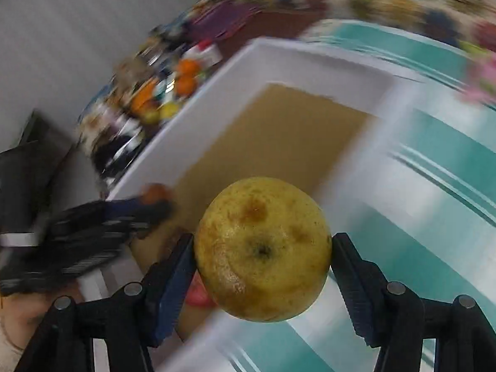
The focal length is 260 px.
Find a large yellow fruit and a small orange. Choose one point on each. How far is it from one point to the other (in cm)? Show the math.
Large yellow fruit: at (262, 241), depth ≈ 9.7 cm
Small orange: at (185, 84), depth ≈ 66.0 cm
Difference across the image ≈ 33.9 cm
Depth difference = 66.0 - 9.7 = 56.3 cm
Distance = √(difference across the image² + depth difference²) = √(33.9² + 56.3²) = 65.7 cm
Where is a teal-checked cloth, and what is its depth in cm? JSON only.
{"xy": [480, 209], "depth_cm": 23.4}
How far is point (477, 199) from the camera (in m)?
0.241
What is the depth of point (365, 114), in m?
0.373
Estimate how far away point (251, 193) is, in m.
0.105
